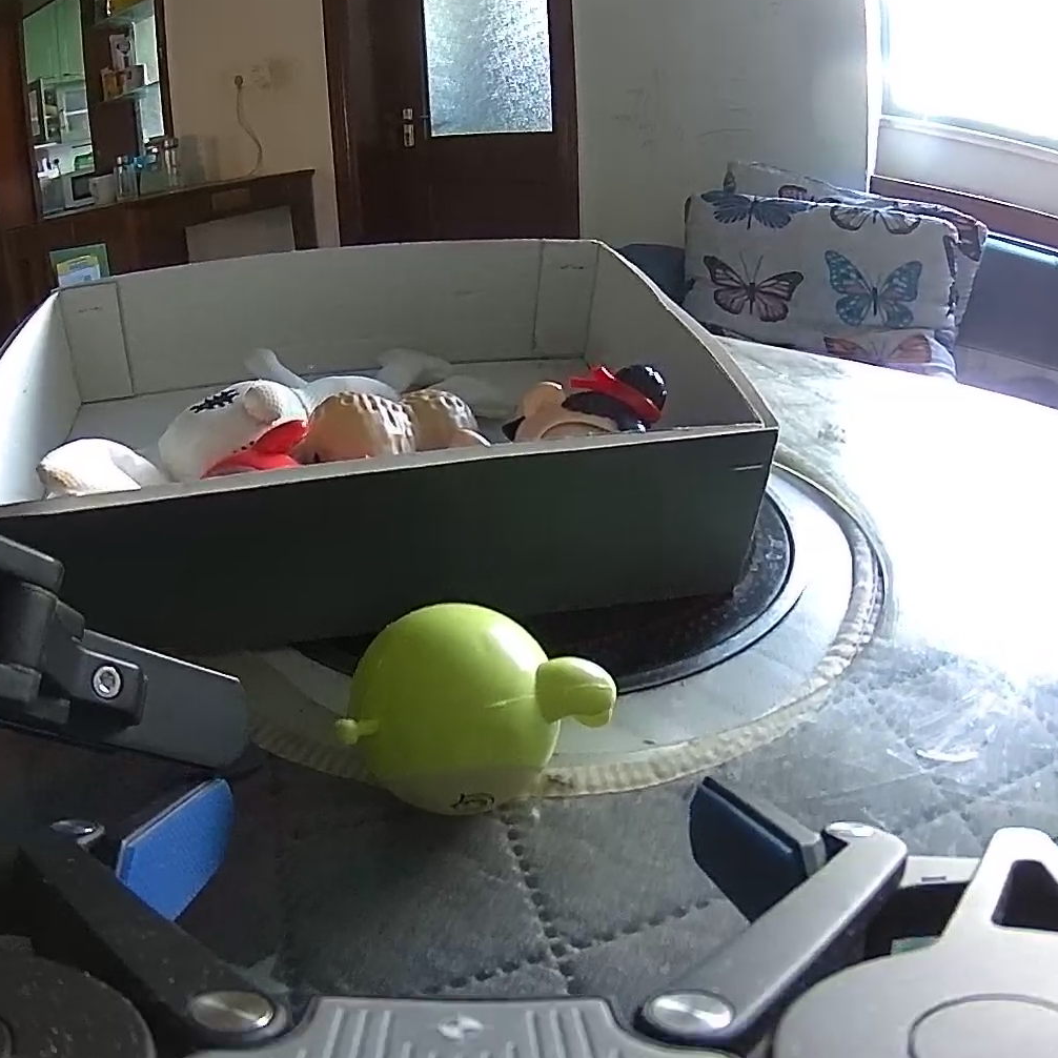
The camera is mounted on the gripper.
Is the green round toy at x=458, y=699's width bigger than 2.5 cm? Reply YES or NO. YES.
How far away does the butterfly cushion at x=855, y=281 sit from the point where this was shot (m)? 1.332 m.
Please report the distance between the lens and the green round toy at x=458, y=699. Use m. 0.160 m.
